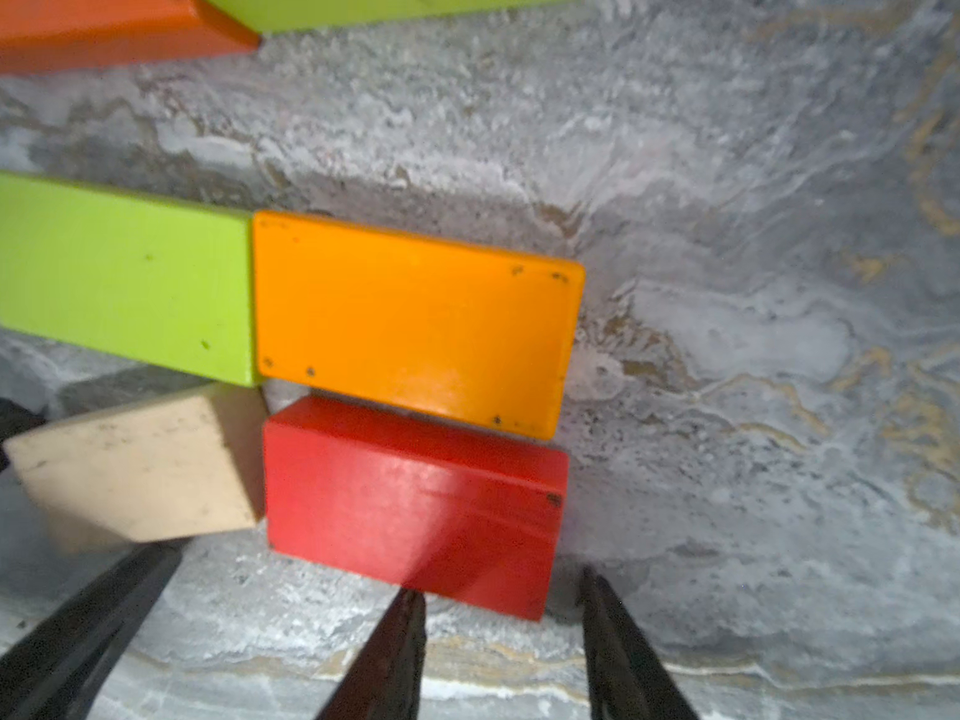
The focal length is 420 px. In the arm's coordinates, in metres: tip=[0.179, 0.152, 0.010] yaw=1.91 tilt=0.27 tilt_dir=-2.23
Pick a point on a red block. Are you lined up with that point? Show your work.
Red block: pixel (428, 506)
Going straight down, the gripper lands at: (513, 588)
Error right in the picture ≈ -0.014 m
Error up in the picture ≈ 0.028 m
Picture right, in the arm's axes = (cos(yaw), sin(yaw)) = (cos(1.91), sin(1.91)) = (-0.333, 0.943)
Picture up, in the arm's axes = (-sin(yaw), cos(yaw)) = (-0.943, -0.333)
Move = error right · picture right + error up · picture up = -0.014 · (-0.333, 0.943) + 0.028 · (-0.943, -0.333) = (-0.022, -0.023) m
Target = tip + move = (0.179, 0.152) + (-0.022, -0.023) = (0.157, 0.129) m
Length of the move = √((-0.022)² + (-0.023)²) = 0.032 m
Lined up (within 0.02 m)? 0.032 ≥ 0.02, so no
